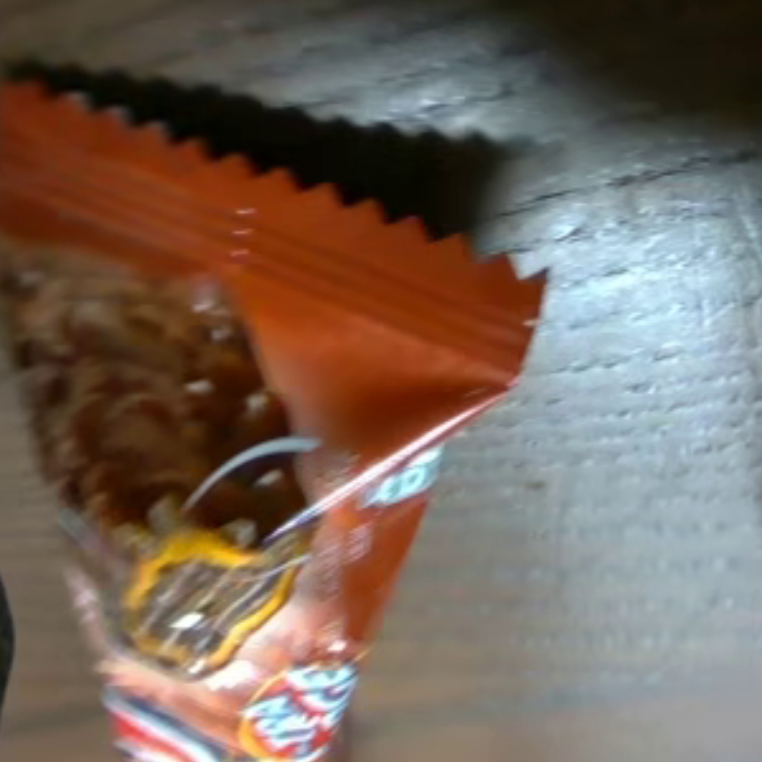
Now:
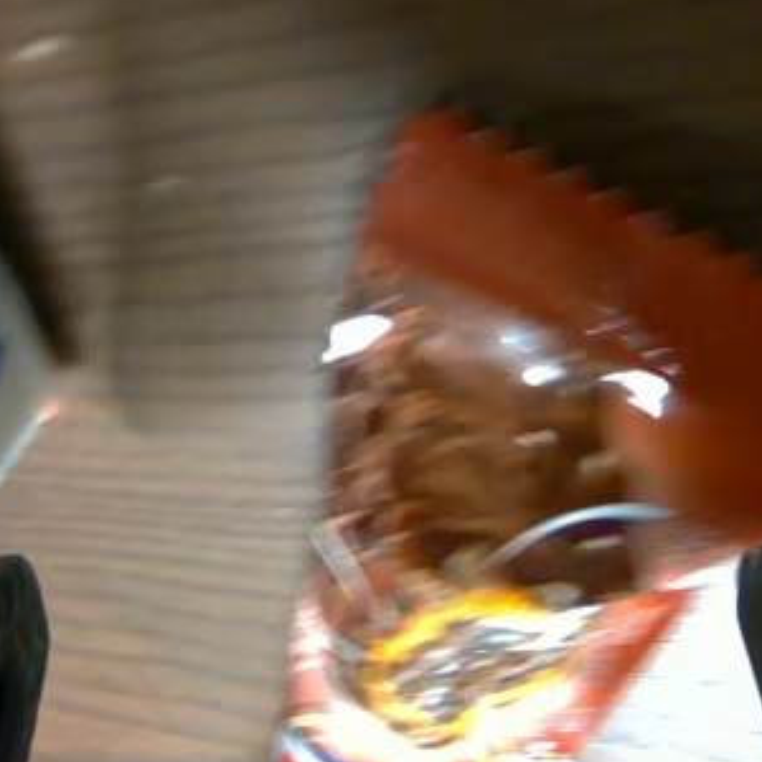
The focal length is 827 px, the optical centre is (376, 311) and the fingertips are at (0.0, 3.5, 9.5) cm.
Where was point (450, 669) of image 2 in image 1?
[183, 608]
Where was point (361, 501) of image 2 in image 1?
[62, 469]
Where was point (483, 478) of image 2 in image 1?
[165, 430]
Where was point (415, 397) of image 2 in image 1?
[86, 363]
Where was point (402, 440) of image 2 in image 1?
[81, 407]
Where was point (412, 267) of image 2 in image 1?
[44, 238]
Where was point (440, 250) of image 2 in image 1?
[65, 214]
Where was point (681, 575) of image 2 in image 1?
[348, 494]
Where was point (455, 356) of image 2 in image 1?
[110, 319]
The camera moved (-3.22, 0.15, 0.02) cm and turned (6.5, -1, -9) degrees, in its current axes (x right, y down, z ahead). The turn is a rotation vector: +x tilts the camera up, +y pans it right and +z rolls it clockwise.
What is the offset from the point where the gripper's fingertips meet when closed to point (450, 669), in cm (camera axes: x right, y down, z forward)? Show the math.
Match in image 1: (183, 608)
Lens distortion: small
Corrected for the turn = (183, 608) rotated by (-6.5, 1, 9) degrees = (136, 682)
Disparity in x = 136 - 450 = -314 px
Pixels from centre = 136 - 376 = -240 px
Depth = (focal length * move right - pixels from centre * move ahead) / disparity = (827 * (-3.22) - (-240) * 0.02) / (-314) = (-2662.94 - (-4.8)) / (-314) = -2658.14 / (-314) = 8.5 cm
Right of the camera = (x - centre x) * depth / focal length = (450 - 376) * 8.5 / 827 = 0.8 cm
Down from the camera = (y - centre y) * depth / focal length = (669 - 311) * 8.5 / 827 = 3.7 cm
From the fingertips = (right, down, depth) - fingertips = (0.8, 3.7, 8.5) - (0.0, 3.5, 9.5) = (0.8, 0.2, -1.0) cm
Between the fingers? yes
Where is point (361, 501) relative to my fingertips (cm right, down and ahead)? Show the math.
Match in image 1: (62, 469)
Lens distortion: small
Corrected for the turn = (62, 469) rotated by (-6.5, 1, 9) degrees = (42, 515)
Disparity in x = 42 - 361 = -319 px
Pixels from centre = 42 - 376 = -334 px
Depth = (focal length * move right - pixels from centre * move ahead) / disparity = (827 * (-3.22) - (-334) * 0.02) / (-319) = (-2662.94 - (-6.68)) / (-319) = -2656.26 / (-319) = 8.3 cm
Right of the camera = (x - centre x) * depth / focal length = (361 - 376) * 8.3 / 827 = -0.2 cm
Down from the camera = (y - centre y) * depth / focal length = (501 - 311) * 8.3 / 827 = 1.9 cm
From the fingertips = (right, down, depth) - fingertips = (-0.2, 1.9, 8.3) - (0.0, 3.5, 9.5) = (-0.2, -1.6, -1.2) cm
Between the fingers? no
